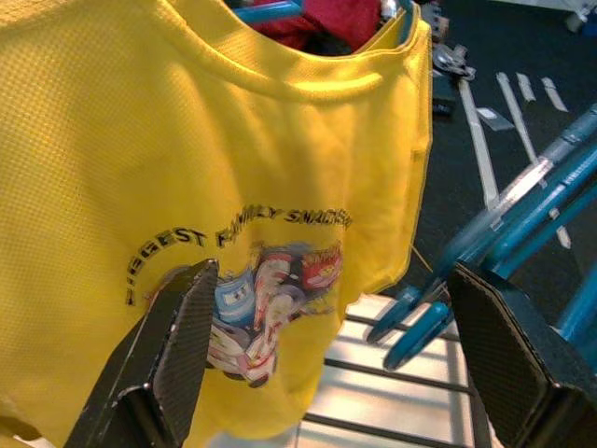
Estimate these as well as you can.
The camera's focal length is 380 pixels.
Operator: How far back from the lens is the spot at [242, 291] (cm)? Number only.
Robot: 30.9
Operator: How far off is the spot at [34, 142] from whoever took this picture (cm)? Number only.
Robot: 14.4
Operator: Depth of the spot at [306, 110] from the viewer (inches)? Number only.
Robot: 8.8
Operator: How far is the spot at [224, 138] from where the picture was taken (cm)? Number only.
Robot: 20.7
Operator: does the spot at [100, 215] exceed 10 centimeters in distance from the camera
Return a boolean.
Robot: true
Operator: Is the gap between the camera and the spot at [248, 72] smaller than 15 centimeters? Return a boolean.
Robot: false
